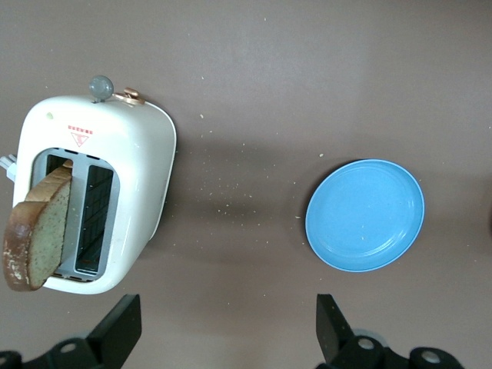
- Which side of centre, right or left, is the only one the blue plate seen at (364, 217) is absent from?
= left
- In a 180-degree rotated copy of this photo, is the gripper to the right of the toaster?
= no
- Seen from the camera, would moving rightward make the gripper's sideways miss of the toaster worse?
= yes
